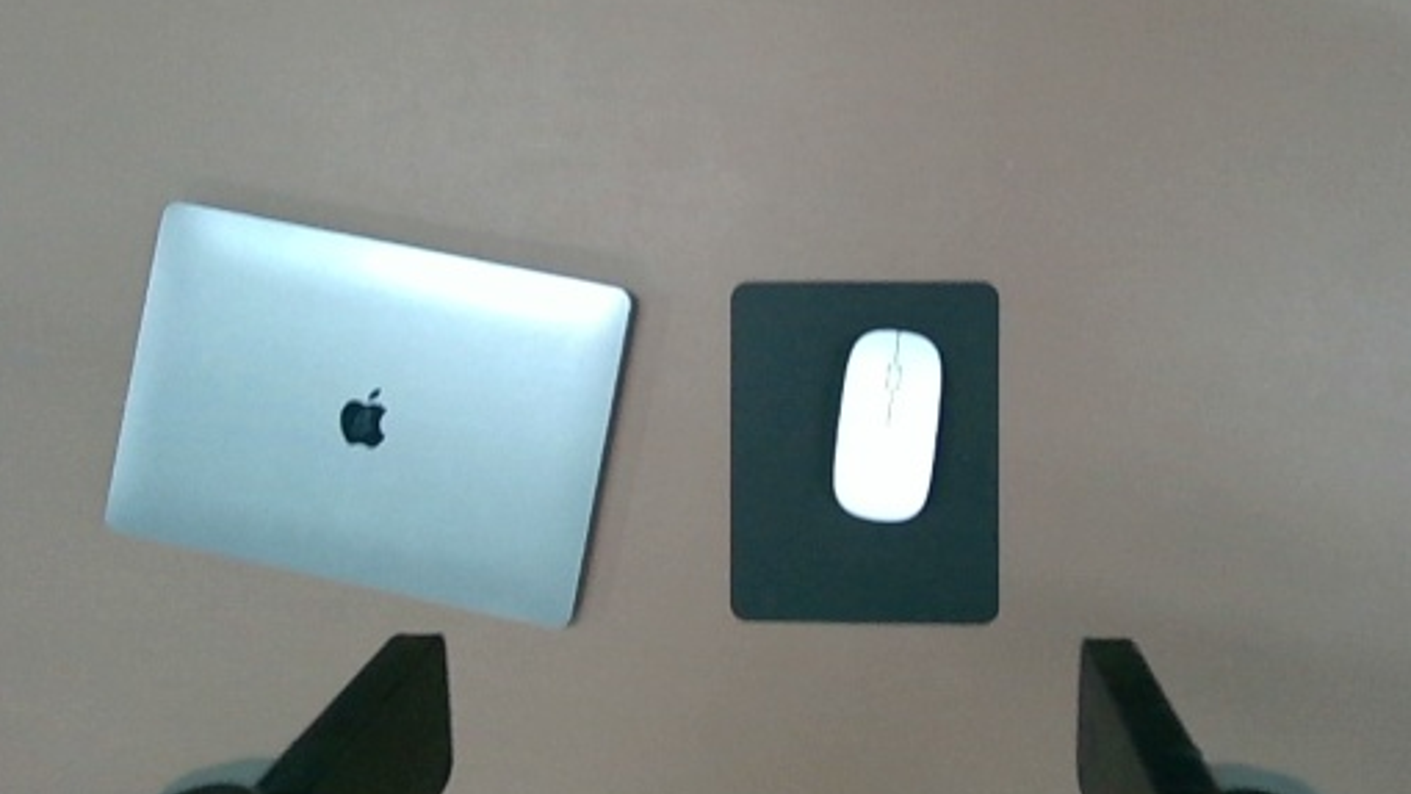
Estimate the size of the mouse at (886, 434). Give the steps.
Actual size ≈ 11.7 cm
Edge pixels: (877, 522), (898, 329)
Size in the image = √((898 − 877)² + (522 − 329)²) = 194 px
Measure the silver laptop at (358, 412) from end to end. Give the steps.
Actual size ≈ 30.5 cm
Edge pixels: (135, 369), (602, 459)
Size in the image = √((602 − 135)² + (459 − 369)²) = 476 px
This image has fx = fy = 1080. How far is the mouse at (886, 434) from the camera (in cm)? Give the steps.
Distance from the camera = focal length × actual size ÷ size in the image = 1080 × 11.7 ÷ 194 = 65.1 cm
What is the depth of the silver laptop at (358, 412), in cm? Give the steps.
Distance from the camera = focal length × actual size ÷ size in the image = 1080 × 30.5 ÷ 476 = 69.2 cm
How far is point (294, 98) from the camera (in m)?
0.68
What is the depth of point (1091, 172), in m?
0.66
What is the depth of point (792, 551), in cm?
65.7
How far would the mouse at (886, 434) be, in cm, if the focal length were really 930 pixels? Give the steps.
Distance from the camera = focal length × actual size ÷ size in the image = 930 × 11.7 ÷ 194 = 56.1 cm
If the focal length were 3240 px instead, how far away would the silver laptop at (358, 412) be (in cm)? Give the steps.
Distance from the camera = focal length × actual size ÷ size in the image = 3240 × 30.5 ÷ 476 = 207.6 cm
